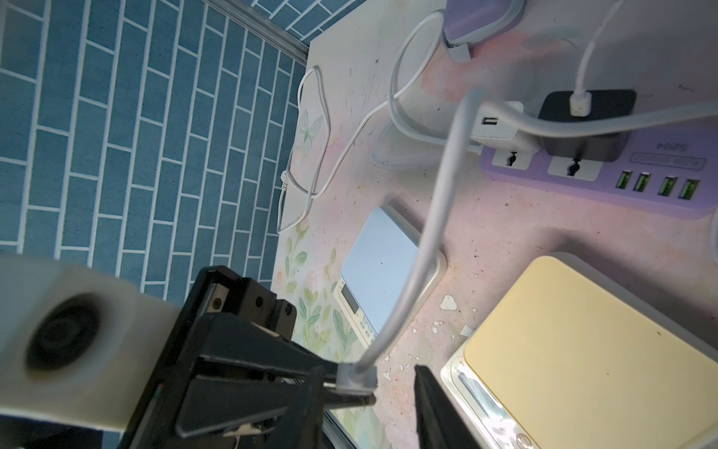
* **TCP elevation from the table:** 22.1 centimetres
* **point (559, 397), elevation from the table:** 3.3 centimetres
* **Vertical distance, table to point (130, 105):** 30.3 centimetres
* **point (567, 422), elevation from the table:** 3.3 centimetres
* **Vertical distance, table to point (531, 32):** 0.0 centimetres
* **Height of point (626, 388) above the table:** 3.4 centimetres
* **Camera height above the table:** 29.3 centimetres
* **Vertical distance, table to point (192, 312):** 26.5 centimetres
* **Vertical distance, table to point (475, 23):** 3.9 centimetres
